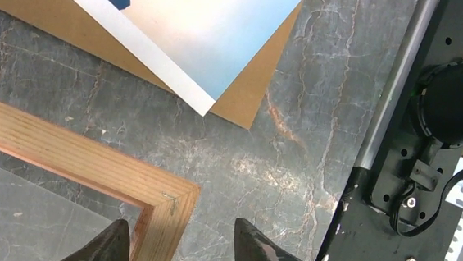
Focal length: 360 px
Lateral offset, tool tip to the brown rectangular board at column 38, row 3? Answer in inches. 4 inches to the left
